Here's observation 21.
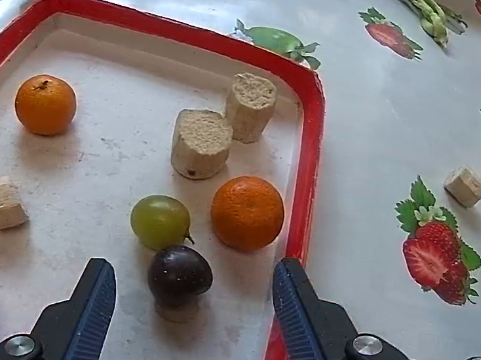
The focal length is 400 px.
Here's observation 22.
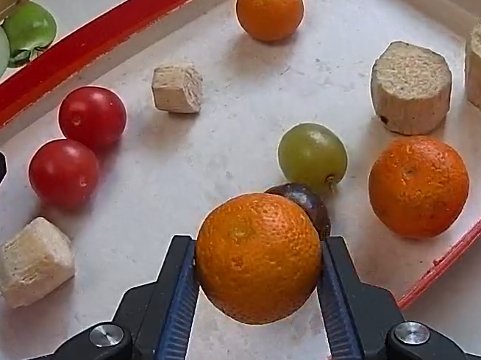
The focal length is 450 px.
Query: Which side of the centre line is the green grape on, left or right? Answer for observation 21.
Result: Left.
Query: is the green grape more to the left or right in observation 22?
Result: Right.
